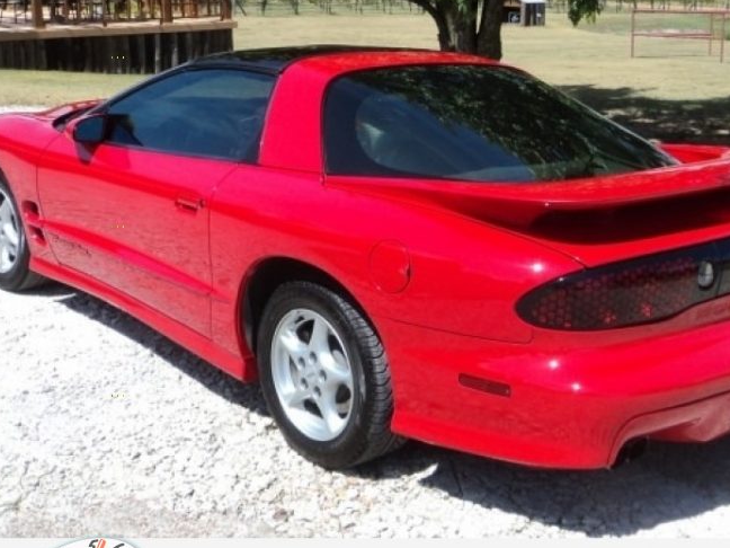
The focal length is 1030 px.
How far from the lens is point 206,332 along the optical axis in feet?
13.8

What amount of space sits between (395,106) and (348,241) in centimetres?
69

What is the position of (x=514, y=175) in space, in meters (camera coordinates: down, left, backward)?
(-0.35, -0.53, -3.60)

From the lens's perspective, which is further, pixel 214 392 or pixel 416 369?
pixel 214 392

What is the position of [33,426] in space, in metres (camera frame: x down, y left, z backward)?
(0.60, 1.31, -4.17)

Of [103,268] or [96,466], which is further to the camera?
[103,268]

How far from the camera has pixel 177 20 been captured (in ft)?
76.5

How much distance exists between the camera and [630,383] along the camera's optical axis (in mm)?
3023

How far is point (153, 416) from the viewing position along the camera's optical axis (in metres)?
4.27

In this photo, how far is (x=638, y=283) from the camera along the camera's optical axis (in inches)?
122

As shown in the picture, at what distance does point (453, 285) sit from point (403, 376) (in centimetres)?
40

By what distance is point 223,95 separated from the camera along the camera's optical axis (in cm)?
439

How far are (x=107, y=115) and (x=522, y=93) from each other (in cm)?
193

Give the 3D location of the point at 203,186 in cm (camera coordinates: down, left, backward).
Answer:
(-35, 64, -411)

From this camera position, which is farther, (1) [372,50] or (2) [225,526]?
(1) [372,50]

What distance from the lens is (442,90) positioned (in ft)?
13.2

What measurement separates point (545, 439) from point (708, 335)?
0.66 m

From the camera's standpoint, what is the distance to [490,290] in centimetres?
308

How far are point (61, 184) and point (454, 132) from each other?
2205 millimetres

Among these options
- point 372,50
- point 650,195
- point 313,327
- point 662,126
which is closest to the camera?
point 650,195

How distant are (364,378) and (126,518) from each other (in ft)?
3.04

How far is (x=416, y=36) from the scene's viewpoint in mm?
36547

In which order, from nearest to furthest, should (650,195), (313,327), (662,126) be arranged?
(650,195) < (313,327) < (662,126)
